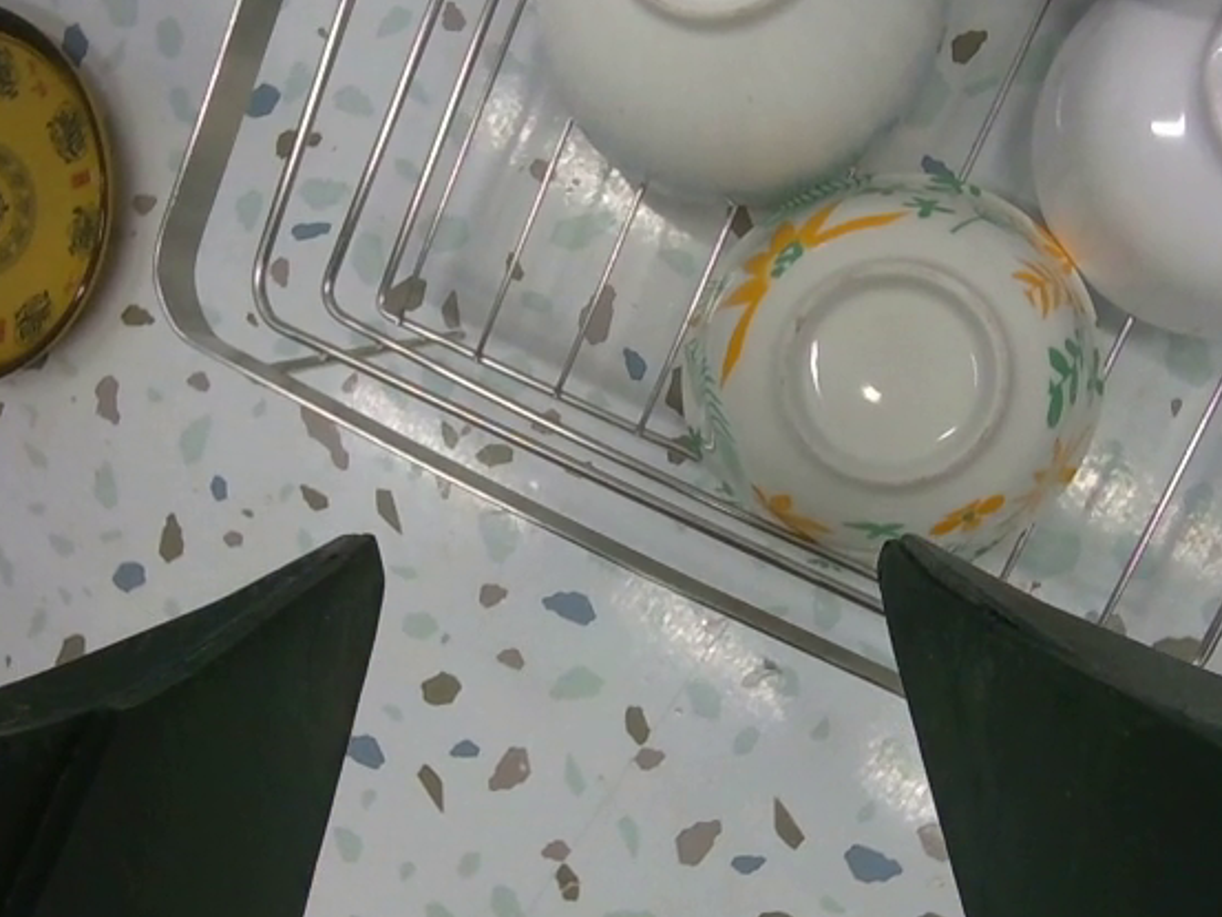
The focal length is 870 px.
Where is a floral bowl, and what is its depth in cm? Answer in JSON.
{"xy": [893, 370], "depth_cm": 21.2}
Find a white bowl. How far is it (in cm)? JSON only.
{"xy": [736, 49], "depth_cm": 20.8}
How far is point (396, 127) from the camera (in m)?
0.319
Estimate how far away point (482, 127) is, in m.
0.311
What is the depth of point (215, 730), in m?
0.093
